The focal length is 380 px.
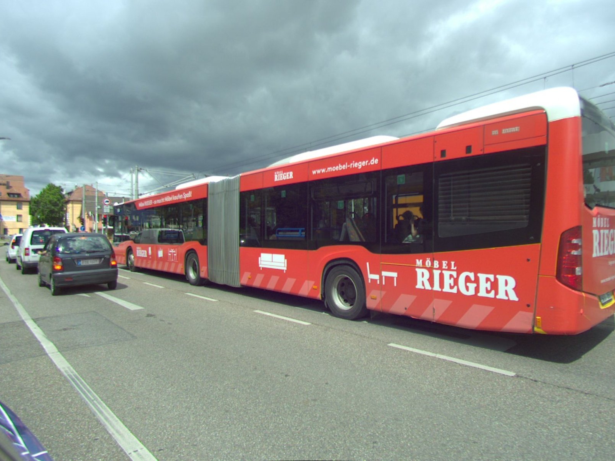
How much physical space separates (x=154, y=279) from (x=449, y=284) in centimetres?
1049

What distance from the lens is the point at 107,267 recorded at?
10.2 meters

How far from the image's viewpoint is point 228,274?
9395mm

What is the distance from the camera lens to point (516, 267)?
432 centimetres

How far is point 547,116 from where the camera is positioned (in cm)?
410

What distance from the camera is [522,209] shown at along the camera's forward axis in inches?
172

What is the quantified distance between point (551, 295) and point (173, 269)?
10.3 m

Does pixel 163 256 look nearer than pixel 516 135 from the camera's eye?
No

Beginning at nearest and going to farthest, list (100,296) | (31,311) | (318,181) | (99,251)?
(318,181)
(31,311)
(100,296)
(99,251)

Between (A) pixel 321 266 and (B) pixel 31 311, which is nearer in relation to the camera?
(A) pixel 321 266

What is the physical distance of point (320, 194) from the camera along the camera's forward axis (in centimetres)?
921

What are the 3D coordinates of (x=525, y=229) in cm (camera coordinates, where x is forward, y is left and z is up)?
(427, -244, 1)

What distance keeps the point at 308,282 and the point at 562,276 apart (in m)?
4.06

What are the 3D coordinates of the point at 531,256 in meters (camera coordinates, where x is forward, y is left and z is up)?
(4.20, -2.47, -0.28)

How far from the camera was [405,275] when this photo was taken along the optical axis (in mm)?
5455

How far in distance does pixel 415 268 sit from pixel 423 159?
1470mm

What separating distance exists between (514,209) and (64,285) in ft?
32.7

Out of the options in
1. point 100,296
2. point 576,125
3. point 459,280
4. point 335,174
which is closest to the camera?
point 576,125

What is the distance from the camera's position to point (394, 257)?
5.58 m

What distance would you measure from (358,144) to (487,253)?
2.82 meters

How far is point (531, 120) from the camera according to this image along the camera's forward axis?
4.22 m

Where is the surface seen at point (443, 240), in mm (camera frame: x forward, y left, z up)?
(5075, -1813, -130)
